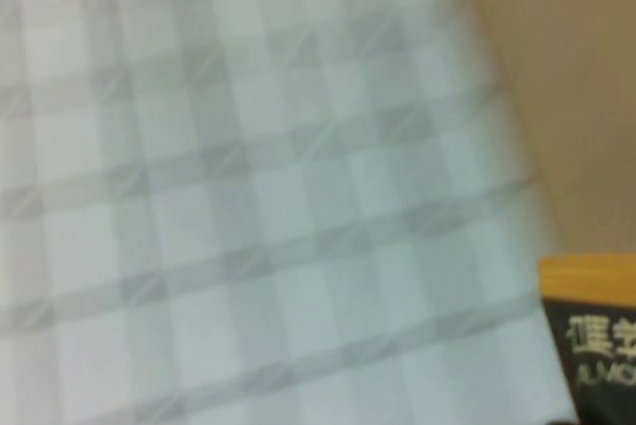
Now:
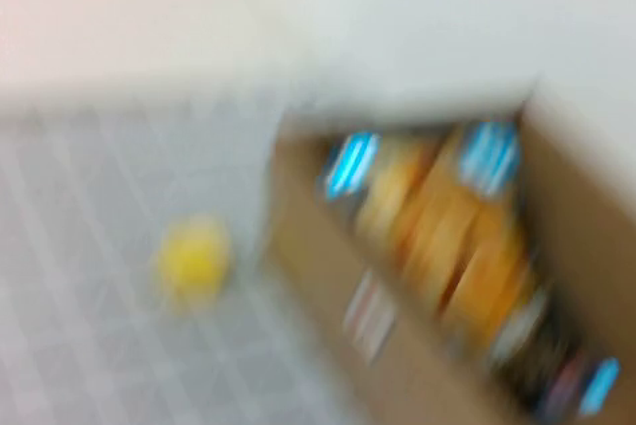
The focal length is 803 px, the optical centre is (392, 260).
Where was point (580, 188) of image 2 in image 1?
out of view
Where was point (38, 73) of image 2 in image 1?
out of view
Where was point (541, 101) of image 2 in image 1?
out of view
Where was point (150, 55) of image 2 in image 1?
out of view
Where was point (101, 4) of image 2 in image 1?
out of view
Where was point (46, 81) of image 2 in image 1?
out of view
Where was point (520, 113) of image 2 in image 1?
out of view
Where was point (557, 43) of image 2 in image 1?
out of view
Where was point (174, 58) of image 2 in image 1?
out of view
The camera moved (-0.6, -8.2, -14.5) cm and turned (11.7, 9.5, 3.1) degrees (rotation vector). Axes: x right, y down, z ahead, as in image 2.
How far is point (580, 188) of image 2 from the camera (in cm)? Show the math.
Match in image 1: out of view, so can't triangulate
Depth by eye ≈ 57.9 cm
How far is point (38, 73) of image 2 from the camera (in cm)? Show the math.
Match in image 1: out of view, so can't triangulate
Depth by eye ≈ 64.2 cm
